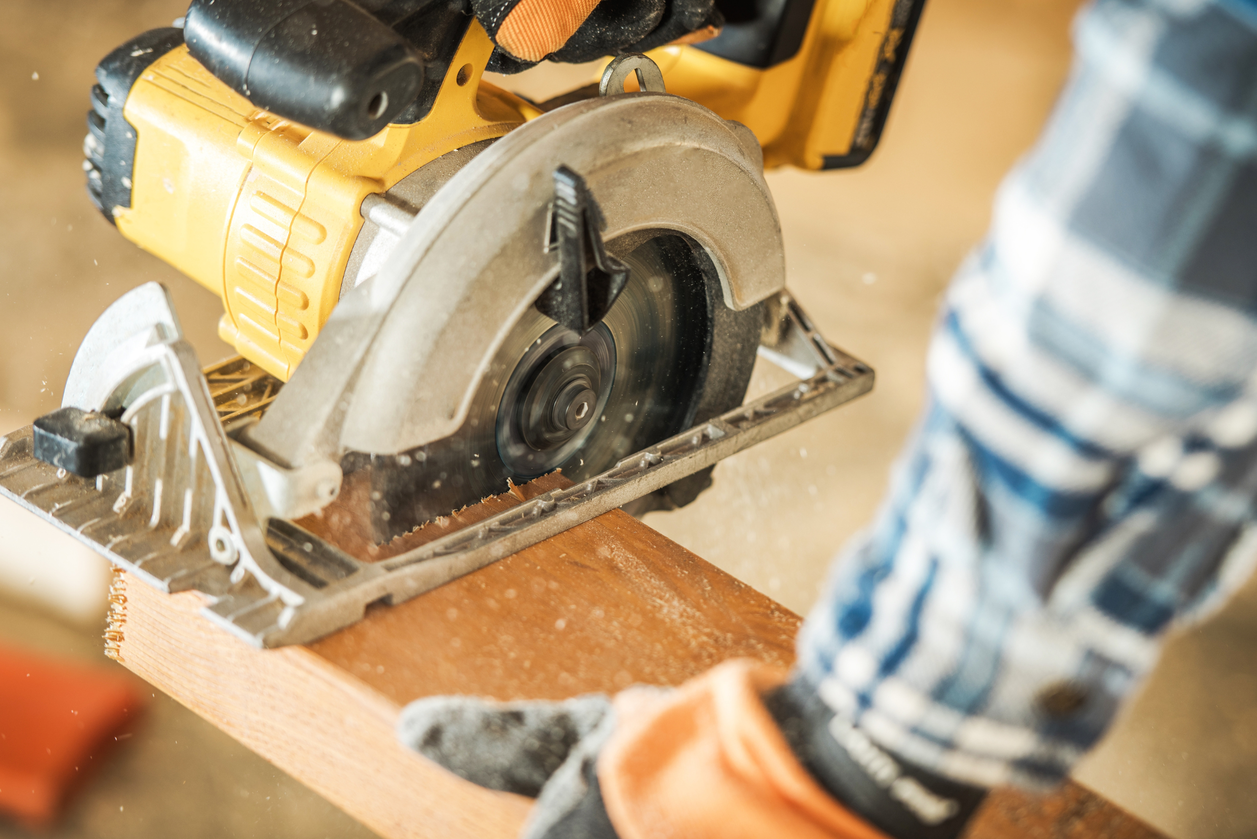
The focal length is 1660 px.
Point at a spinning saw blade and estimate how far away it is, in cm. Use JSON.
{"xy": [572, 394], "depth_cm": 57.8}
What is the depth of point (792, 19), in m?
0.68
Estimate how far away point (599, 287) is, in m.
0.53
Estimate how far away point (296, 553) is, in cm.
51.1
